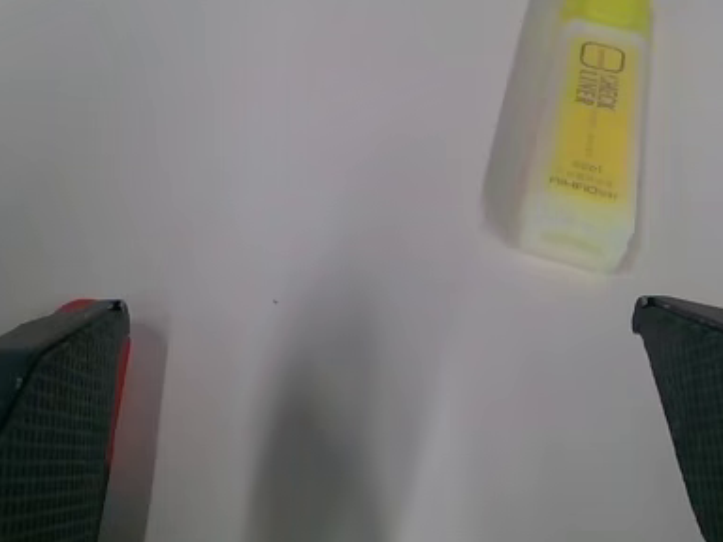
distance to point [354, 219] minus distance to point [277, 334]	25mm
point [17, 431] observed depth	64mm
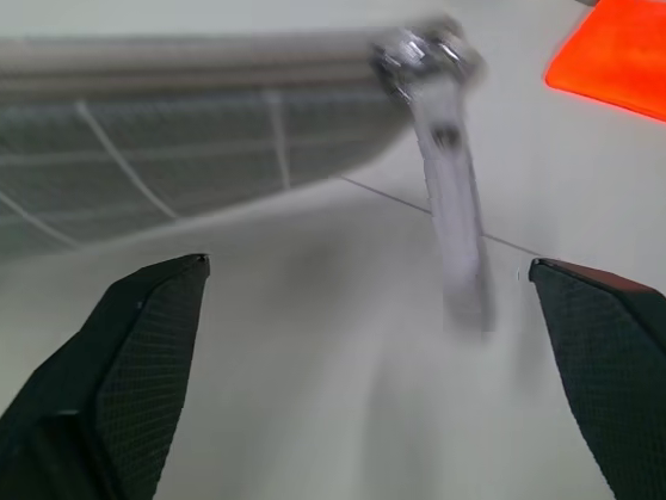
distance to point [273, 176] minus distance to point [271, 139]	24mm
point [314, 165] observed depth	138mm
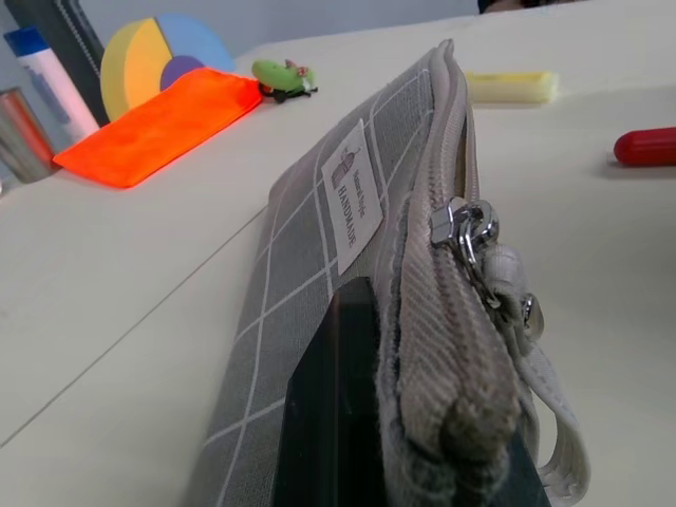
distance to point [137, 160] minus distance to point [180, 479]	249mm
point [444, 264] observed depth	67mm
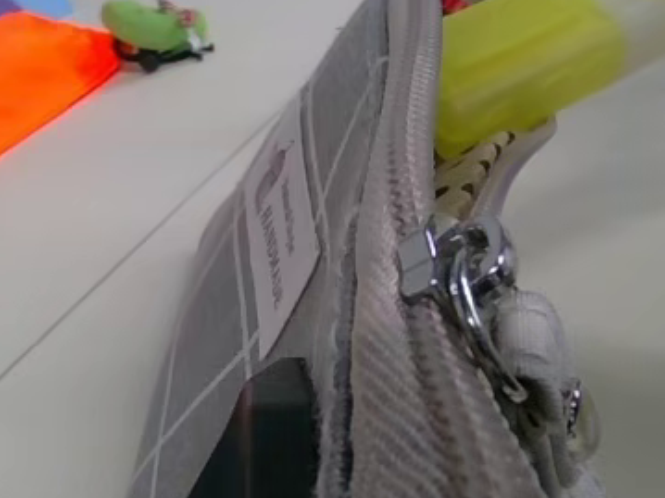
distance to point [86, 317] minus distance to point [389, 293]	175mm
point [482, 271] observed depth	69mm
